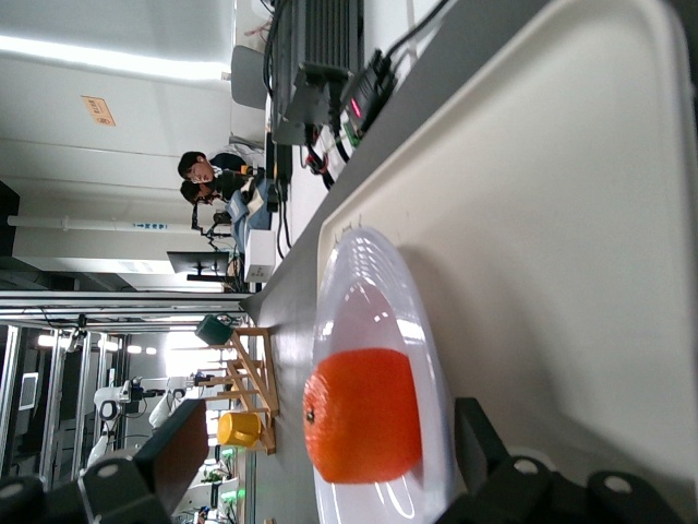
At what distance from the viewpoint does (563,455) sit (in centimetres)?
13.3

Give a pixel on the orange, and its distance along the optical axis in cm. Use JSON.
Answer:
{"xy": [363, 415], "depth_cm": 19.8}

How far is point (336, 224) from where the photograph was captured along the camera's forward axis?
0.412m

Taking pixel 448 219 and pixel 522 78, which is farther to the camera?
pixel 448 219

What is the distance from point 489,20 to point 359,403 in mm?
184

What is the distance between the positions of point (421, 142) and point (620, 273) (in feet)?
0.433

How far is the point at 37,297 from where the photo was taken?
1218 mm

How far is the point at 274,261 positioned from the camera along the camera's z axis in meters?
1.069

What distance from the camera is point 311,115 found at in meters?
0.471

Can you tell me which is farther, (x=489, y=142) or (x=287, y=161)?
(x=287, y=161)

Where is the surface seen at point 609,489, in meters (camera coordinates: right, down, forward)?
(0.057, 0.050, 0.093)

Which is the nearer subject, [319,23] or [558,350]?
[558,350]

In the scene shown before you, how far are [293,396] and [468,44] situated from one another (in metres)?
0.569

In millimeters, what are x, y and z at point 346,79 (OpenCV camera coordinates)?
(-6, -174, 397)

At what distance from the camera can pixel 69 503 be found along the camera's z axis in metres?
0.100

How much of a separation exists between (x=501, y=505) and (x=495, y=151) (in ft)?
0.433

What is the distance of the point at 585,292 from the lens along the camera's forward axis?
0.419ft

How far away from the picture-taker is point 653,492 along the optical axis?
0.092 metres
